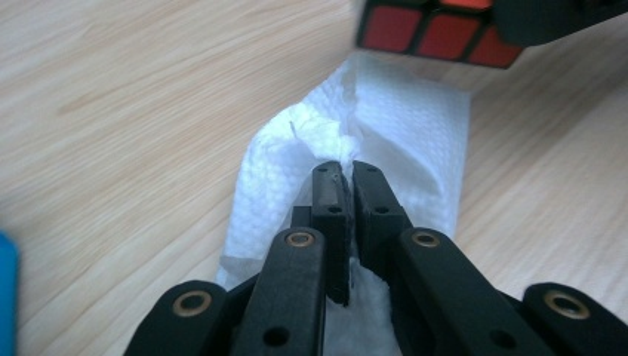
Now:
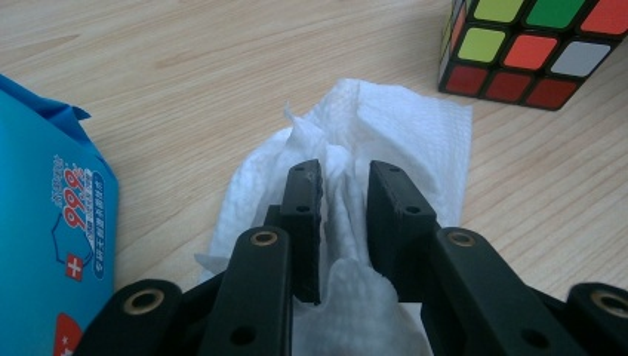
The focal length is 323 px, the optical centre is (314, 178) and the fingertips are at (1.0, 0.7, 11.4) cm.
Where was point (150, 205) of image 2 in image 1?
[55, 267]
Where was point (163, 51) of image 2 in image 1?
[66, 94]
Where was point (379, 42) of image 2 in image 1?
[289, 54]
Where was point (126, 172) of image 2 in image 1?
[30, 234]
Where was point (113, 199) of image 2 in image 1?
[9, 269]
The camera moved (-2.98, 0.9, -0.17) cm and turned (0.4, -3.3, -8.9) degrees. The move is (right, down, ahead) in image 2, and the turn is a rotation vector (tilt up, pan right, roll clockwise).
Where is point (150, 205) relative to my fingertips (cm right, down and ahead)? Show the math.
Match in image 1: (55, 267)
Lens distortion: small
Corrected for the turn = (55, 267) rotated by (-0.4, 3.3, 8.9) degrees = (74, 227)
Disparity in x = 74 - 150 = -76 px
Pixels from centre = 74 - 314 = -240 px
Depth = (focal length * move right - pixels from centre * move ahead) / disparity = (323 * (-2.98) - (-240) * (-0.17)) / (-76) = (-962.54 - 40.8) / (-76) = -1003.34 / (-76) = 13.2 cm
Right of the camera = (x - centre x) * depth / focal length = (150 - 314) * 13.2 / 323 = -6.7 cm
Down from the camera = (y - centre y) * depth / focal length = (205 - 178) * 13.2 / 323 = 1.1 cm
From the fingertips = (right, down, depth) - fingertips = (-6.7, 1.1, 13.2) - (1.0, 0.7, 11.4) = (-7.7, 0.4, 1.8) cm
Between the fingers? no
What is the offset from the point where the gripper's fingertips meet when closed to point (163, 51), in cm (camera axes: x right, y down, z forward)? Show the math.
Match in image 1: (66, 94)
Lens distortion: small
Corrected for the turn = (66, 94) rotated by (-0.4, 3.3, 8.9) degrees = (110, 65)
Disparity in x = 110 - 163 = -53 px
Pixels from centre = 110 - 314 = -204 px
Depth = (focal length * move right - pixels from centre * move ahead) / disparity = (323 * (-2.98) - (-204) * (-0.17)) / (-53) = (-962.54 - 34.68) / (-53) = -997.22 / (-53) = 18.8 cm
Right of the camera = (x - centre x) * depth / focal length = (163 - 314) * 18.8 / 323 = -8.8 cm
Down from the camera = (y - centre y) * depth / focal length = (51 - 178) * 18.8 / 323 = -7.4 cm
From the fingertips = (right, down, depth) - fingertips = (-8.8, -7.4, 18.8) - (1.0, 0.7, 11.4) = (-9.8, -8.1, 7.4) cm
Between the fingers? no
